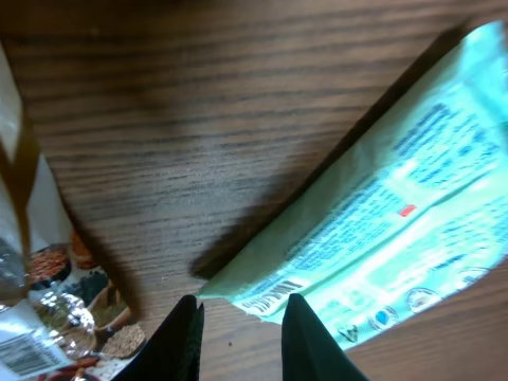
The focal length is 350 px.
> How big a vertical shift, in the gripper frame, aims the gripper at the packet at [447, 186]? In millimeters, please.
up: 28 millimeters
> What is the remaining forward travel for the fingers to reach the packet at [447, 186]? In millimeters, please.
about 24 millimeters
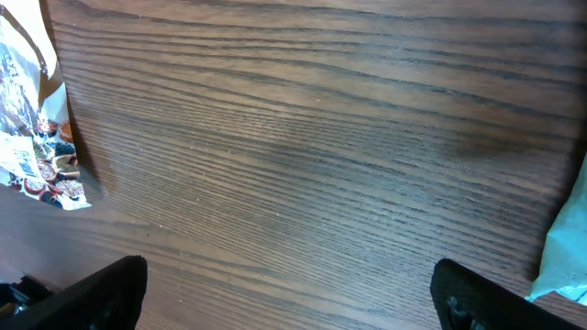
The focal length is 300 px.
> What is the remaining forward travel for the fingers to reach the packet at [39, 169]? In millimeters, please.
about 122 millimeters
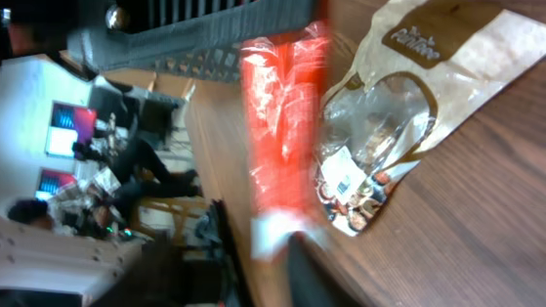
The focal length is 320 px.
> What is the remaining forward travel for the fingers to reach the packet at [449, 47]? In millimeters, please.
about 185 millimeters
